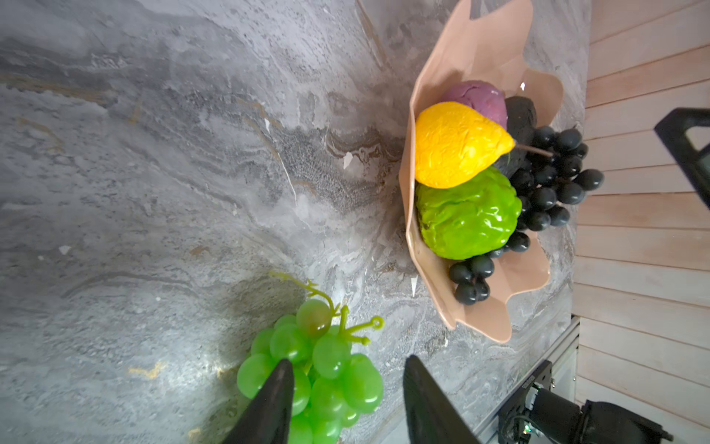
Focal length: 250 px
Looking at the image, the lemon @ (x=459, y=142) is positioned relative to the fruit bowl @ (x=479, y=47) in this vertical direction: down.
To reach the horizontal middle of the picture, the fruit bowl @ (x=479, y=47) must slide left.
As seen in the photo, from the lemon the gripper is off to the left.
